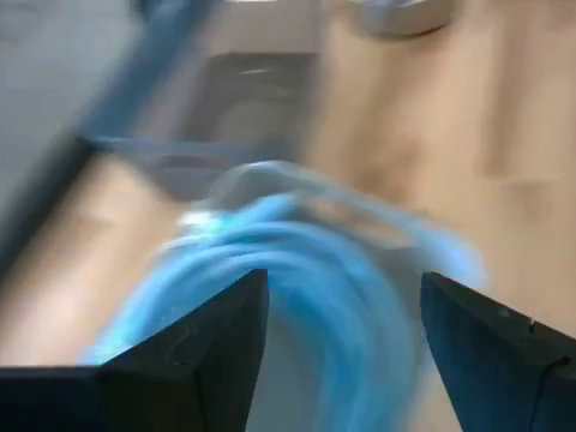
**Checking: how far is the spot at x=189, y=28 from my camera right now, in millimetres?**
376

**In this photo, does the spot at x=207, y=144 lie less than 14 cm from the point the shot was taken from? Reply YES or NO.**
NO

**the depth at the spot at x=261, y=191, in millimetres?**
214

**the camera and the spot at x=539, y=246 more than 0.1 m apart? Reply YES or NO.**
YES

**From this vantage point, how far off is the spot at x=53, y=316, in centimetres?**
28.6

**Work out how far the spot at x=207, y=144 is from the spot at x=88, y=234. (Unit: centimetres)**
14.8

